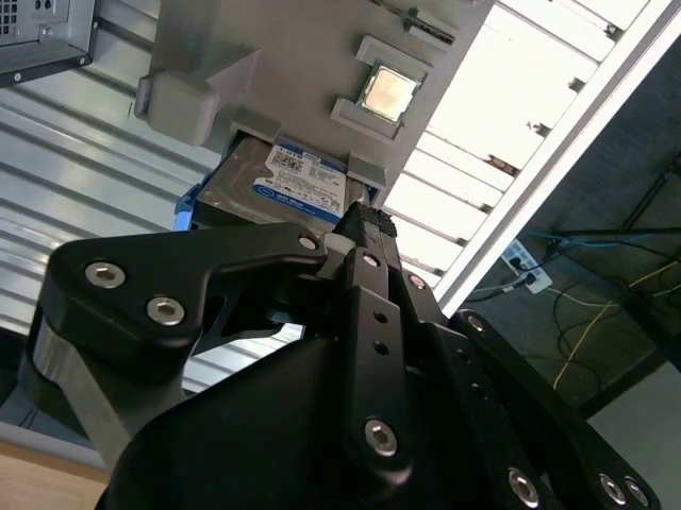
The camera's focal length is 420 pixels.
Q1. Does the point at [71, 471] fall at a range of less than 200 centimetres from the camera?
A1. Yes

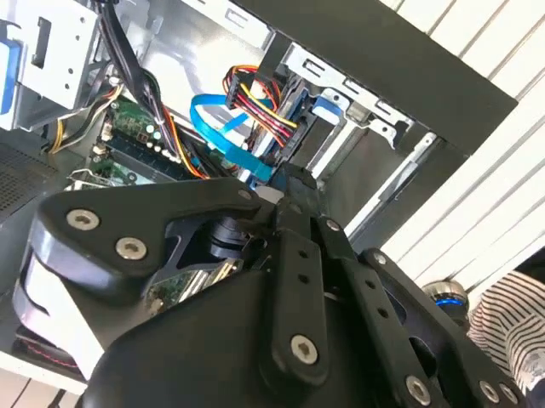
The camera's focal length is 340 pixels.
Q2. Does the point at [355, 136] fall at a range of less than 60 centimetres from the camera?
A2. Yes

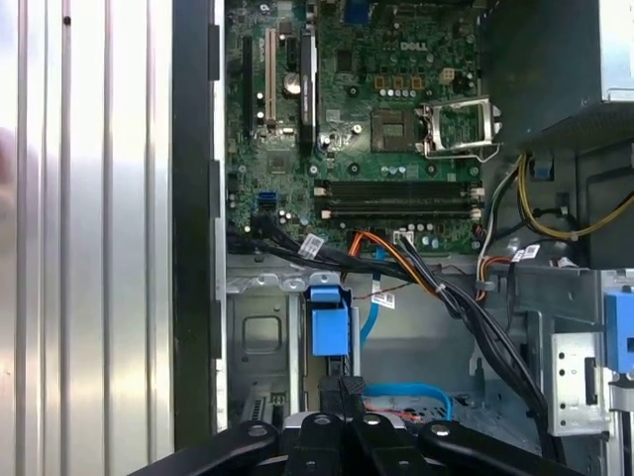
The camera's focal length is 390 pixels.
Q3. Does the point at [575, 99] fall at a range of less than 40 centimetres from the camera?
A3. Yes

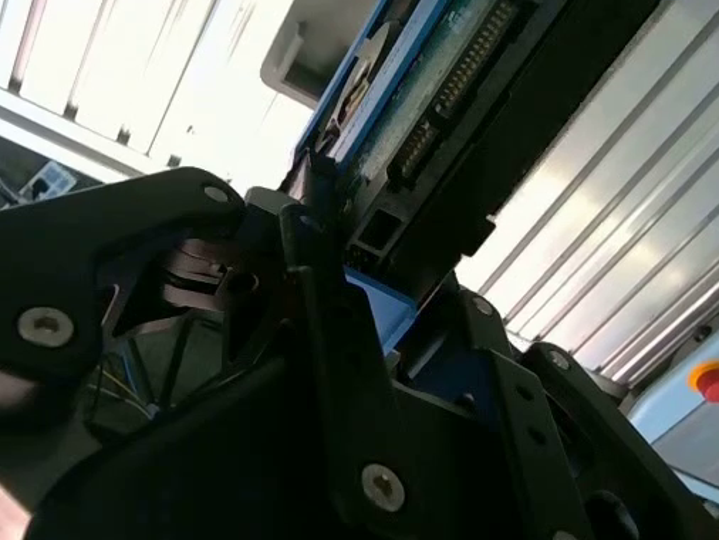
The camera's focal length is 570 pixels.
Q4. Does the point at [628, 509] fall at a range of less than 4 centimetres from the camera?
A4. No

